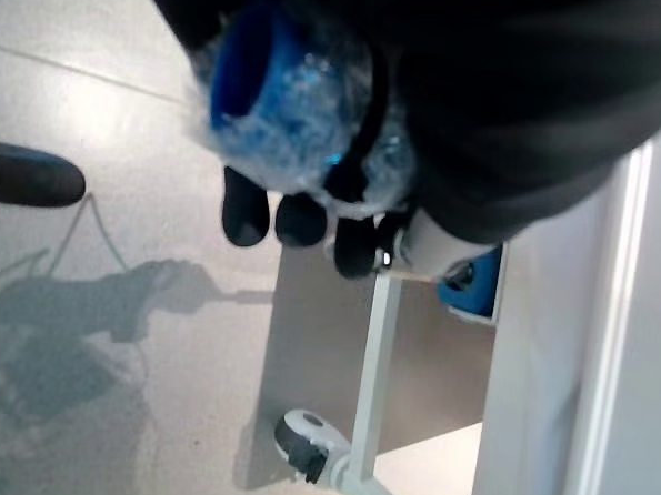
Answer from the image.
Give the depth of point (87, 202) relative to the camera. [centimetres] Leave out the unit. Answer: 48.0
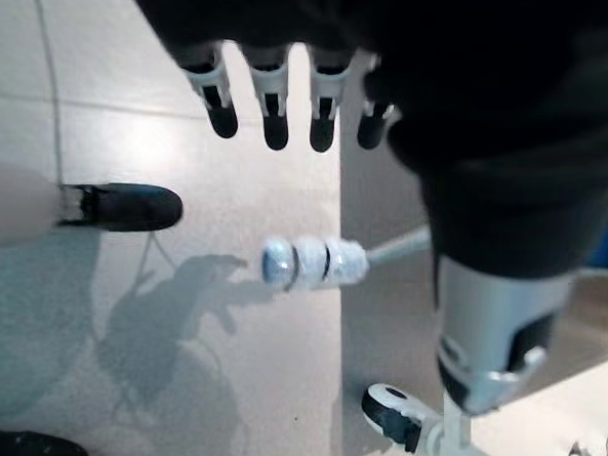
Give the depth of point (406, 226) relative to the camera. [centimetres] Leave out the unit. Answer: 68.6
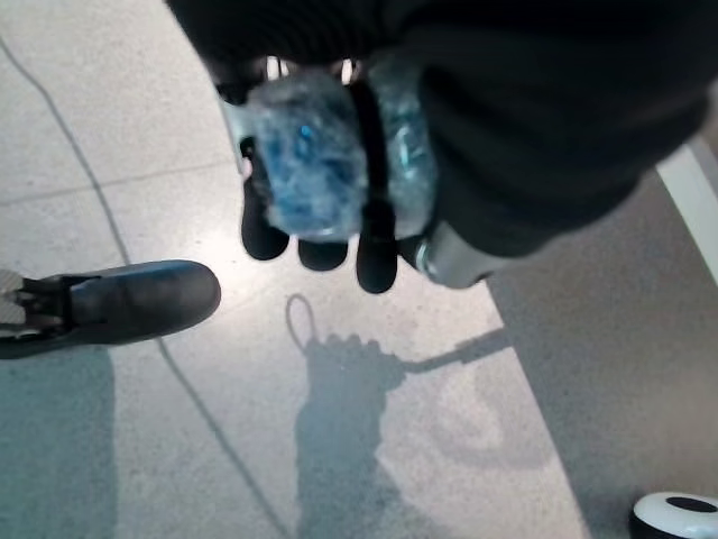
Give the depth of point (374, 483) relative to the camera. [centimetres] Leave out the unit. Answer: 33.5
